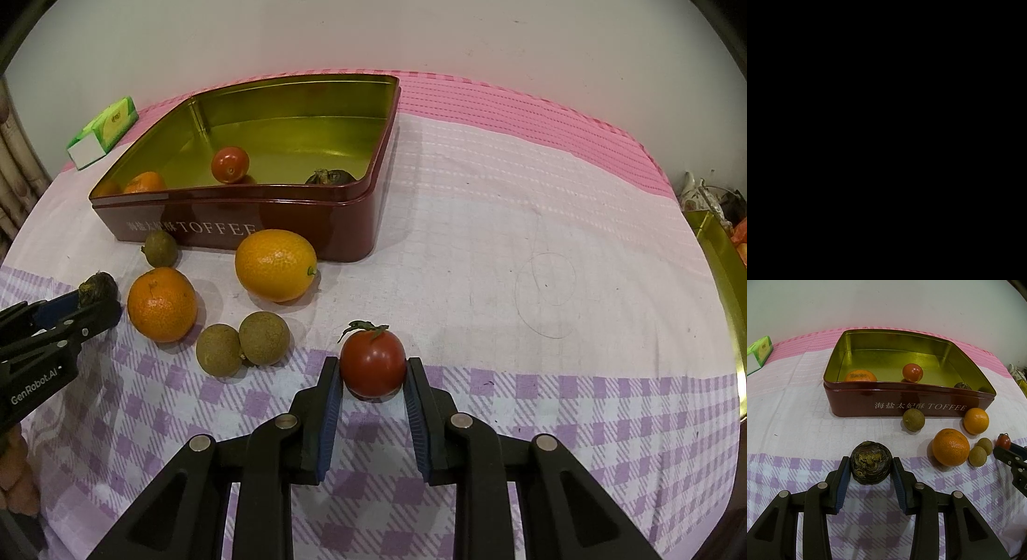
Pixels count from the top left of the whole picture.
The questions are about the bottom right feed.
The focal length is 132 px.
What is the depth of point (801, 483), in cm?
11.2
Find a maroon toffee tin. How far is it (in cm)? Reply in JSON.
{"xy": [912, 400], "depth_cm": 13.2}
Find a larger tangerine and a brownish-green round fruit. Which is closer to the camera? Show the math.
Larger tangerine: pixel (951, 446), depth ≈ 10.2 cm
Brownish-green round fruit: pixel (913, 420), depth ≈ 13.1 cm
Compare the depths: 10.2 < 13.1
Closer: larger tangerine
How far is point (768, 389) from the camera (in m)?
0.190
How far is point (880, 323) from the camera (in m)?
0.326
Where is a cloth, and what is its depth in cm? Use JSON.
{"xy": [762, 473], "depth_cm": 11.0}
